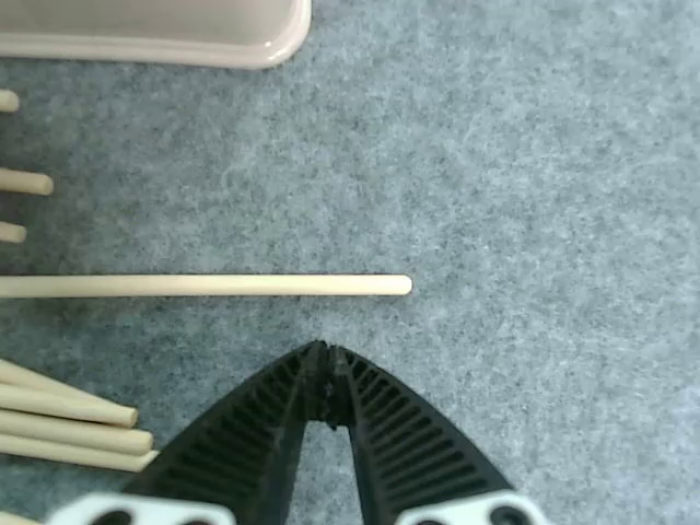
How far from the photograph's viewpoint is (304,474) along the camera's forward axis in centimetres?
13.3

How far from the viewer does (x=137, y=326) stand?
0.446ft

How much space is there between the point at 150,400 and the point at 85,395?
0.02 meters

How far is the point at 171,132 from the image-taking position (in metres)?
0.14

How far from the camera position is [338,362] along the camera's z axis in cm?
11.4

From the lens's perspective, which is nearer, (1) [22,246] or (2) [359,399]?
(2) [359,399]

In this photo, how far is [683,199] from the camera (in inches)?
6.00

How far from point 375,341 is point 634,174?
9.5 cm

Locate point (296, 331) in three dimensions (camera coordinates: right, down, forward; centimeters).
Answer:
(-1.9, 1.9, 13.8)

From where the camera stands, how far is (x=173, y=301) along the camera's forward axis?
13.7 cm

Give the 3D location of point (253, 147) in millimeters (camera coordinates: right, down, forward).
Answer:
(-32, -34, 146)

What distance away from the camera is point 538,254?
147 mm

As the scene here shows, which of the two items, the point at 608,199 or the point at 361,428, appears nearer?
the point at 361,428

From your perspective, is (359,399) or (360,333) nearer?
(359,399)

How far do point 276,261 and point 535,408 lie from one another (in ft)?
0.28

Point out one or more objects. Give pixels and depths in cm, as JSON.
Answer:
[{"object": "basket", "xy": [154, 33], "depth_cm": 14.2}]

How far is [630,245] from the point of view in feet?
0.49

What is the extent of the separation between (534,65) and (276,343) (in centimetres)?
11.7
